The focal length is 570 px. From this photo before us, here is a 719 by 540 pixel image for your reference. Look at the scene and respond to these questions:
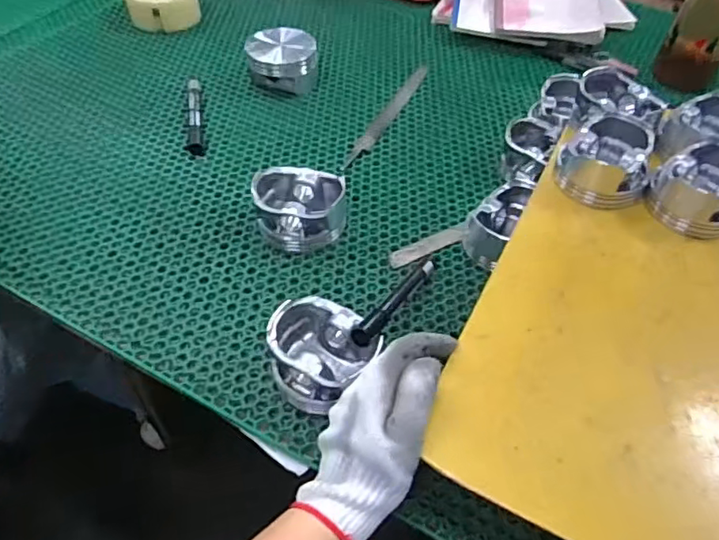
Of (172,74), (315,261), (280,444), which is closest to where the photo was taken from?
(280,444)

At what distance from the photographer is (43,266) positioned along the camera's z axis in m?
0.545

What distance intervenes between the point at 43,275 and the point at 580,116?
21.28 inches

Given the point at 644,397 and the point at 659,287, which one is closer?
the point at 644,397

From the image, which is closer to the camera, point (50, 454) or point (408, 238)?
point (408, 238)

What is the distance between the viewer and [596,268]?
44.9 cm

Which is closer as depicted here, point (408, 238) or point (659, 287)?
point (659, 287)

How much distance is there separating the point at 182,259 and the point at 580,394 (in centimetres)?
37.1

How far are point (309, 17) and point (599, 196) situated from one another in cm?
56.0

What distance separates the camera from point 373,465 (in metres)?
0.351

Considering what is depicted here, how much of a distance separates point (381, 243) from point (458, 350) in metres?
0.178

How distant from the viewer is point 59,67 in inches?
30.09

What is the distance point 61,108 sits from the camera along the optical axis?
2.318 feet

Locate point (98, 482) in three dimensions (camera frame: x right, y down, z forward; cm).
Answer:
(-44.5, 36.6, 101.6)

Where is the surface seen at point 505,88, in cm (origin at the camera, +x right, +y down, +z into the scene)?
(19.5, -23.9, 73.8)

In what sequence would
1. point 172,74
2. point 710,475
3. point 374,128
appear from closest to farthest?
point 710,475 < point 374,128 < point 172,74

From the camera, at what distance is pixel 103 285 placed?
53.2cm

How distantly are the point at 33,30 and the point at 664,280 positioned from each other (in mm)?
861

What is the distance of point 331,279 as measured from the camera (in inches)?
20.96

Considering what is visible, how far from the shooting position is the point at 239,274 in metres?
0.538

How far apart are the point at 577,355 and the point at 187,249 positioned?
365mm

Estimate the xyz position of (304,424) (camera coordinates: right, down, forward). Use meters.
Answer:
(-0.040, 0.117, 0.440)

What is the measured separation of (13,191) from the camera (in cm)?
61.0
